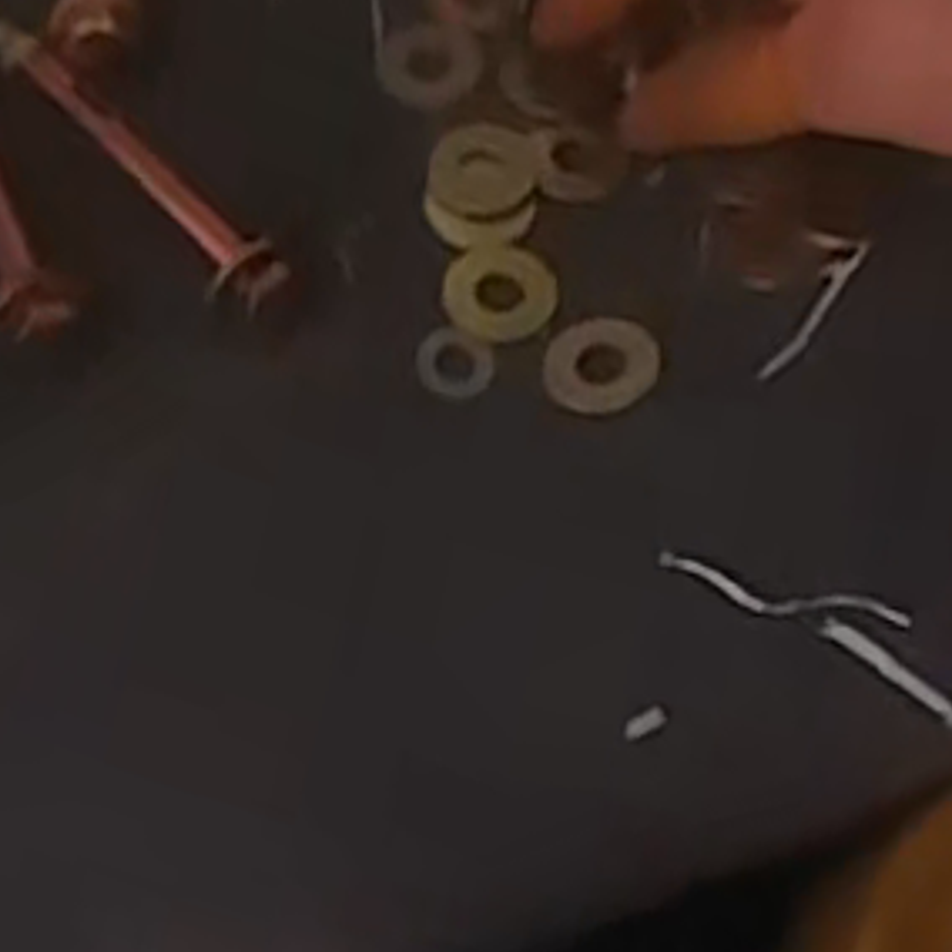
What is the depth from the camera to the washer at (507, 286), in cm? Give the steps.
Edges: (441, 292), (559, 293)
Real span across the line of sight: about 2.5 cm
Apparent span = sqrt((559 - 441)^2 + (293 - 292)^2) = 118 px
Focal length: about 1990 px
Depth = focal length * real span / apparent span = 1990 * 2.5 / 118 = 42.2 cm
